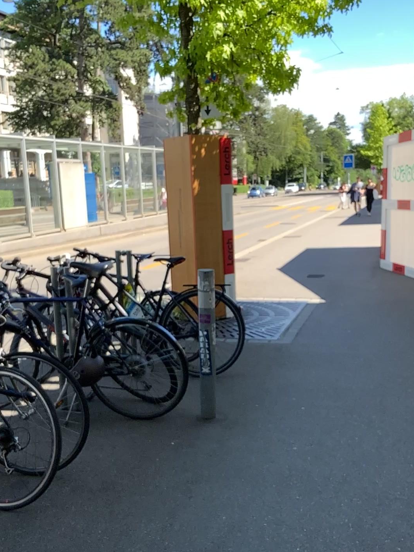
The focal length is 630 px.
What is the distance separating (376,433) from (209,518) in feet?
4.24

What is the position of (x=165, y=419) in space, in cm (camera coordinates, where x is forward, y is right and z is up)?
(399, -27, -92)

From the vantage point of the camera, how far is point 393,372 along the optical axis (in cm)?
472

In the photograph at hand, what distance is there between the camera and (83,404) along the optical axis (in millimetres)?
3183

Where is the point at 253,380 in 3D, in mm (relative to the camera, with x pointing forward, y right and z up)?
(4704, 347, -790)

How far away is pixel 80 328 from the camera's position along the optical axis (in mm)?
3895

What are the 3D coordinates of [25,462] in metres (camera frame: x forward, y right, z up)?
(3.38, -0.99, -1.02)

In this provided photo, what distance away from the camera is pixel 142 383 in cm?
394

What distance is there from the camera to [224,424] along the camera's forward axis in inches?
151

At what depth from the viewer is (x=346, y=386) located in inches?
174

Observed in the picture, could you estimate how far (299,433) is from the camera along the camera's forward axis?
3639 millimetres

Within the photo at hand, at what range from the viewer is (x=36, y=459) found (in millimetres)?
3419

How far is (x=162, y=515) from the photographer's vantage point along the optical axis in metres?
2.77
